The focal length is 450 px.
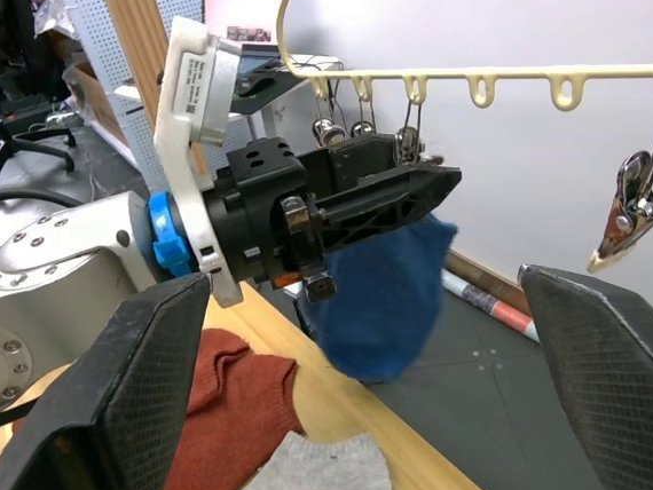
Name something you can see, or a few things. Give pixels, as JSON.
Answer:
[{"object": "blue sock", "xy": [387, 289]}]

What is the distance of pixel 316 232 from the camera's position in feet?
0.622

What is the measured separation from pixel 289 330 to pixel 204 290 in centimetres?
33.7

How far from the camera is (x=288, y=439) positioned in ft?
1.122

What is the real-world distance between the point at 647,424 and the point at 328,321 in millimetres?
257

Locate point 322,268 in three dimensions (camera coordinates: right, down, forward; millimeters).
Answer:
(-2, 10, 195)

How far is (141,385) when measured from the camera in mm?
69

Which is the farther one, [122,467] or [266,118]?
[266,118]

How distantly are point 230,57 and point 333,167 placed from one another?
84 mm

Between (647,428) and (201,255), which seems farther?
(201,255)

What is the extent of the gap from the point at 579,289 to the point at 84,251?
166 millimetres

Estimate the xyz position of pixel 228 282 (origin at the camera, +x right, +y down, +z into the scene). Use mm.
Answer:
(-42, 16, 193)

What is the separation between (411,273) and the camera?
0.301 m

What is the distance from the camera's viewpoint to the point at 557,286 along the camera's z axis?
0.307 feet

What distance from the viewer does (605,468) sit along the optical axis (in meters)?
0.076

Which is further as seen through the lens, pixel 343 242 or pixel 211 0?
pixel 211 0

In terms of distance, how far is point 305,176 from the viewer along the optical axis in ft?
0.625

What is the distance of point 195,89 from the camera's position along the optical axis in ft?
0.552
